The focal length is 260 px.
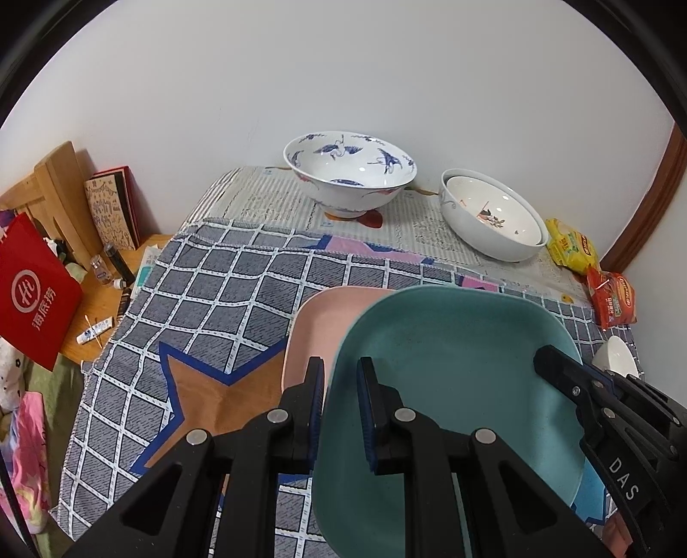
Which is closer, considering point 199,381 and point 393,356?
point 393,356

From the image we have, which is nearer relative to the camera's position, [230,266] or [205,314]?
[205,314]

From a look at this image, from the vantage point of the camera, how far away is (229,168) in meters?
0.433

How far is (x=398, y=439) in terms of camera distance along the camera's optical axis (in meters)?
0.073

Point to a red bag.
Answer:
(34, 296)

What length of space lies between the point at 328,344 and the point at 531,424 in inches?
7.00

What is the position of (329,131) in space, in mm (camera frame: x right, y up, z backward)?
(-16, 264, -359)

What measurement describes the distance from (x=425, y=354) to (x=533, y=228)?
37.6cm

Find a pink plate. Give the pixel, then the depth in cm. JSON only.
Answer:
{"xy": [317, 326], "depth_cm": 24.0}

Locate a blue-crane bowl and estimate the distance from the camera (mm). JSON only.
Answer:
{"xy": [350, 171], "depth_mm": 392}

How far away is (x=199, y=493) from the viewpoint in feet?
0.154

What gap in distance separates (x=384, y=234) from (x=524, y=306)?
248mm

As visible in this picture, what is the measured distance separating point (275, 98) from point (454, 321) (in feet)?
1.396

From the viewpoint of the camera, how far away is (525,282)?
0.324m

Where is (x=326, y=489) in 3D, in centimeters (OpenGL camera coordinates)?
(-0.5, -8.7, -9.7)

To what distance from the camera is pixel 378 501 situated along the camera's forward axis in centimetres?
10.4

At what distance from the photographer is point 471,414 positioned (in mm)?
123

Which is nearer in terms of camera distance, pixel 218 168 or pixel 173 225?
pixel 218 168

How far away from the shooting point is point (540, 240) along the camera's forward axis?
1.026 ft

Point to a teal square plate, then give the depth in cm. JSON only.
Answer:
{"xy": [451, 377], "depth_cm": 13.2}

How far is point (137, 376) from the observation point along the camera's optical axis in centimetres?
17.9
